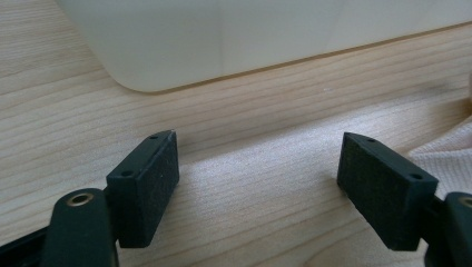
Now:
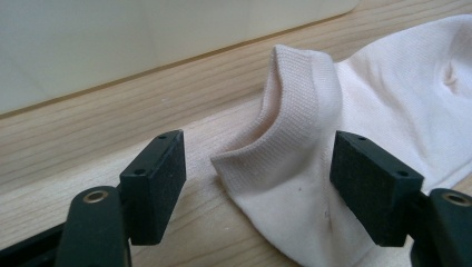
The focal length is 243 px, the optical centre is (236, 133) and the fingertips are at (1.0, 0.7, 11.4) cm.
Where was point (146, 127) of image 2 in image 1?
[313, 115]
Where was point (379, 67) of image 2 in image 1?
out of view
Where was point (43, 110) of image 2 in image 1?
[210, 87]
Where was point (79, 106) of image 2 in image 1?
[242, 86]
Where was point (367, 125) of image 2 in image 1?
out of view
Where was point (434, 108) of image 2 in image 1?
out of view
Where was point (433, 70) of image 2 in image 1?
out of view
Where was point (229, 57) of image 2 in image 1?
[387, 51]
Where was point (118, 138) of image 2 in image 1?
[287, 123]
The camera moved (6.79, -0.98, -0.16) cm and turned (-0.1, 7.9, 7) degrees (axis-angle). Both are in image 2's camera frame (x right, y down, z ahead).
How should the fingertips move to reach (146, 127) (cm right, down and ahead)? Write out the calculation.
Match in image 1: (313, 115)
Lens distortion: small
With the camera's turn undone = (313, 115) rotated by (0.1, -7.9, -7) degrees = (275, 108)
Parallax in x = 275 - 146 = 129 px
Pixels from centre = 275 - 236 = 39 px
Depth = (focal length * move right - pixels from centre * move ahead) / parallax = (243 * 6.79 - 39 * (-0.16)) / 129 = (1649.97 - (-6.24)) / 129 = 1656.21 / 129 = 12.8 cm
Right of the camera = (x - centre x) * depth / focal length = (146 - 236) * 12.8 / 243 = -4.7 cm
Down from the camera = (y - centre y) * depth / focal length = (127 - 133) * 12.8 / 243 = -0.3 cm
Offset = (right, down, depth) - fingertips = (-4.7, -0.3, 12.8) - (1.0, 0.7, 11.4) = (-5.7, -1.0, 1.4) cm
If I closed now, would that point be between the fingertips? no
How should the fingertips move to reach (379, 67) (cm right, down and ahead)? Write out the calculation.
Match in image 1: out of view, so can't triangulate
Estimated depth ~ 12.7 cm
Right of the camera = (x - centre x) * depth / focal length = (379 - 236) * 12.7 / 243 = 7.5 cm
Down from the camera = (y - centre y) * depth / focal length = (67 - 133) * 12.7 / 243 = -3.4 cm
Offset = (right, down, depth) - fingertips = (7.5, -3.4, 12.7) - (1.0, 0.7, 11.4) = (6.5, -4.1, 1.3) cm
If I closed now, would that point be between the fingertips? no
